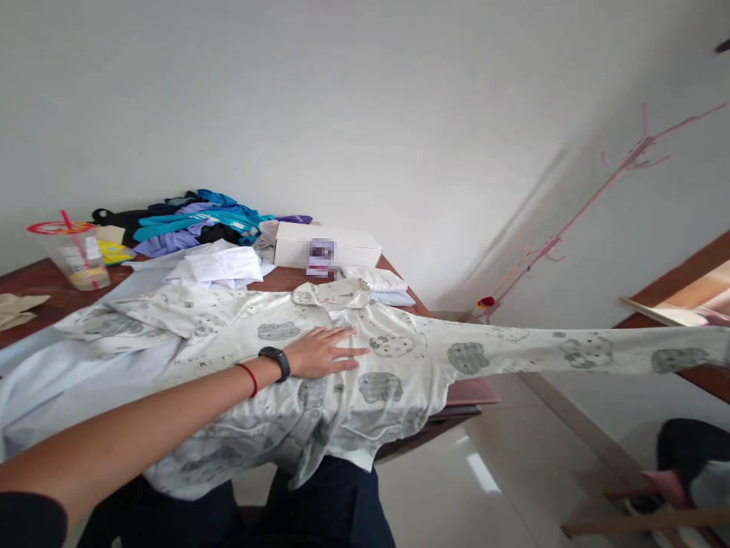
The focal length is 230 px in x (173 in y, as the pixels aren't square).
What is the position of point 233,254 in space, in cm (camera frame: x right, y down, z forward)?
(-36.3, -6.9, 61.0)

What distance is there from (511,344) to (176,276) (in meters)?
0.72

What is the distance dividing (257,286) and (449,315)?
1.53 meters

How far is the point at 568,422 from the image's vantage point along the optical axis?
1.37m

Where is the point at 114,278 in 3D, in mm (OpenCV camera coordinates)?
(-624, 14, 520)

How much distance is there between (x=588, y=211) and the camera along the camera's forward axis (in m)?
1.20

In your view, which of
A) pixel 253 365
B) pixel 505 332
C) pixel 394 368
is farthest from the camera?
pixel 505 332

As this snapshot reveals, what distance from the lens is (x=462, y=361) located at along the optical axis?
44.9cm

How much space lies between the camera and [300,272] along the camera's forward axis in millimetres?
735

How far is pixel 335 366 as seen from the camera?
0.41 m

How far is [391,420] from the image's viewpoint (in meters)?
0.42

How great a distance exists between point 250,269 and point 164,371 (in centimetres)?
34.8

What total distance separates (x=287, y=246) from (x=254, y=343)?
0.39 metres

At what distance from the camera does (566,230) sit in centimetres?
126.5

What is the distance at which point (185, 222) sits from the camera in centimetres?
67.2

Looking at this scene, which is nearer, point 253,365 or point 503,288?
point 253,365

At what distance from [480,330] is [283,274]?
53.9cm

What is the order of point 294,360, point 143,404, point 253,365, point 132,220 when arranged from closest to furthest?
1. point 143,404
2. point 253,365
3. point 294,360
4. point 132,220

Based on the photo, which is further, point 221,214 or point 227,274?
point 221,214

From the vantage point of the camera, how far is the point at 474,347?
0.46 meters

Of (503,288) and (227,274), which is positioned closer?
(227,274)

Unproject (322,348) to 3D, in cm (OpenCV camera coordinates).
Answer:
(-7.9, 17.8, 42.3)

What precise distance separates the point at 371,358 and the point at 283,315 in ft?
0.74
